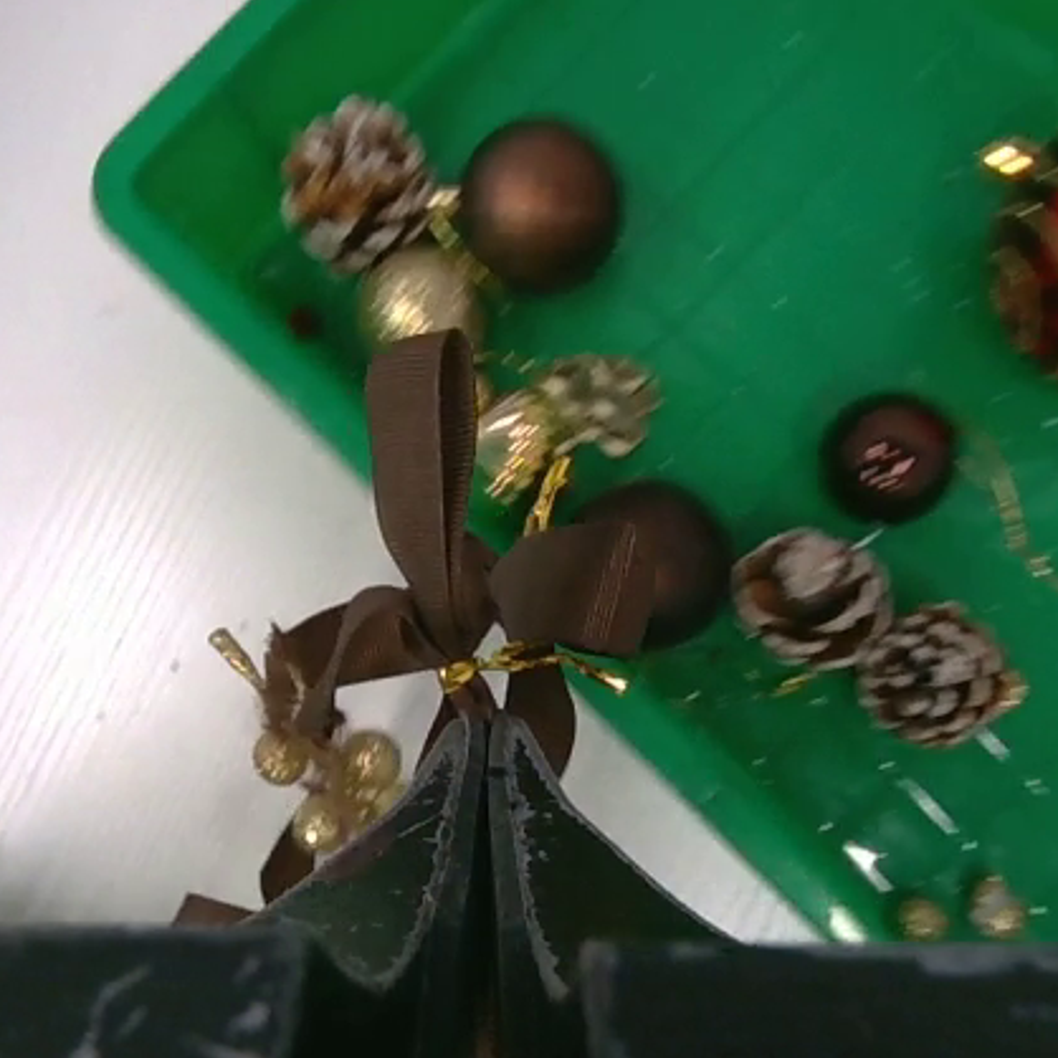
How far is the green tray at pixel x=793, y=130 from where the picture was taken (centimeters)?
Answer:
Approx. 30.2 centimeters.
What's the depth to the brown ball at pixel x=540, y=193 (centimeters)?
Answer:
Approx. 26.5 centimeters.
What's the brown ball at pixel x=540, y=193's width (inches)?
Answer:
Approx. 1.8 inches.
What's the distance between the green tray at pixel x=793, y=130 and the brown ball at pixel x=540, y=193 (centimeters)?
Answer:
Approx. 9.4 centimeters.
